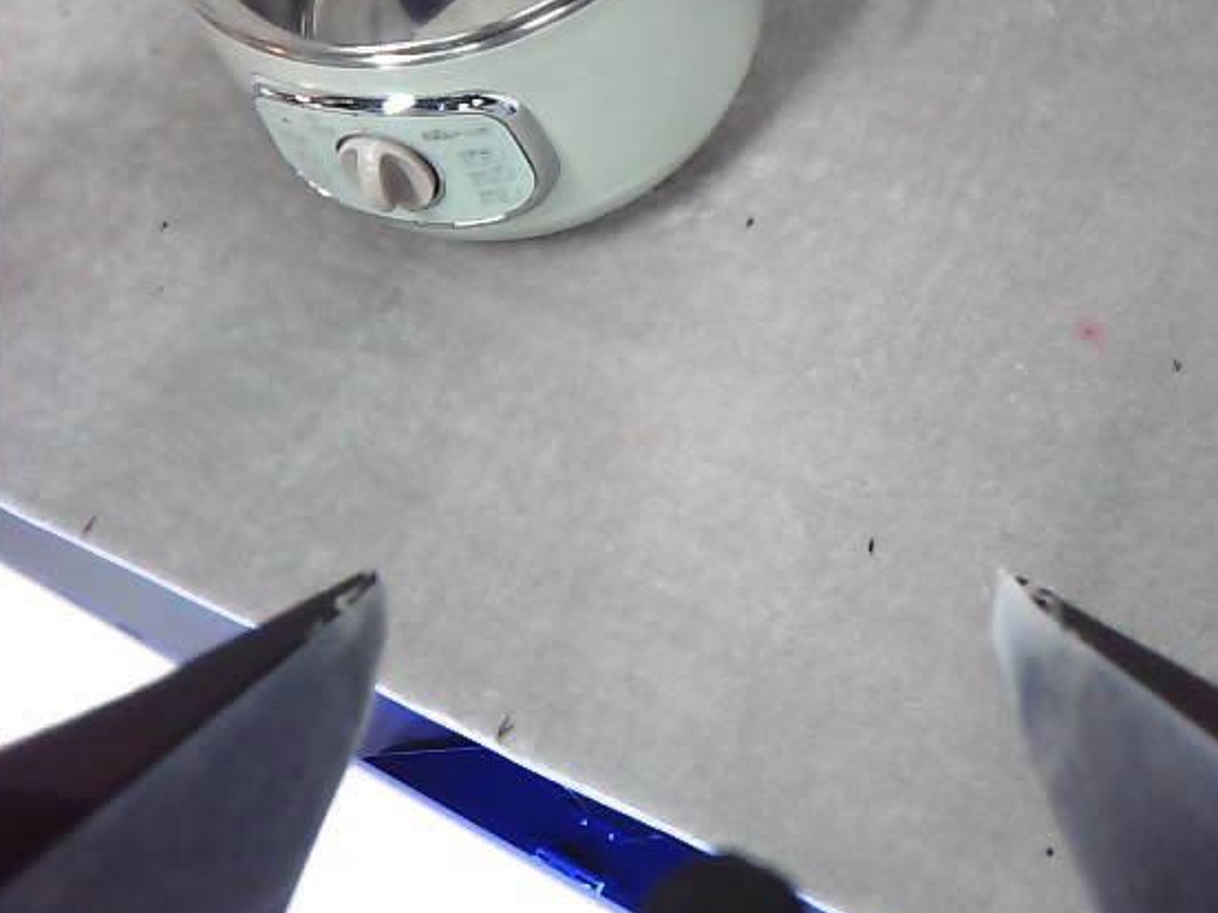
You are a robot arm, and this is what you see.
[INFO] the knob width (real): 37 mm
